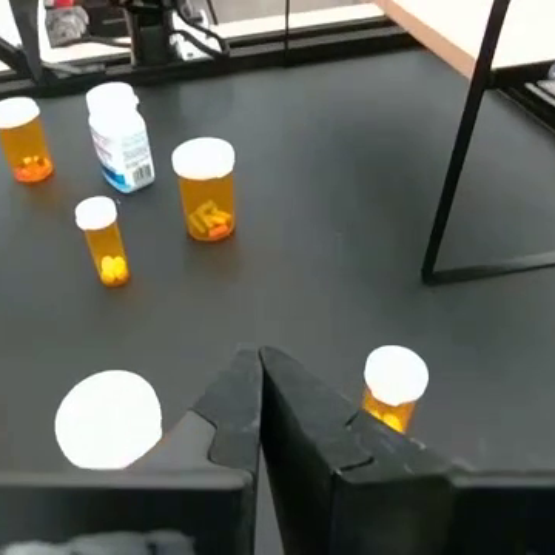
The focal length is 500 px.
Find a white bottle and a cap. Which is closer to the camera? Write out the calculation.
White bottle: pixel (117, 124), depth ≈ 41.7 cm
Cap: pixel (395, 375), depth ≈ 22.4 cm
Comparison: 22.4 < 41.7
Closer: cap
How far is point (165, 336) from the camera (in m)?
0.333
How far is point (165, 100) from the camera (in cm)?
59.1
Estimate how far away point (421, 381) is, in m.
0.222
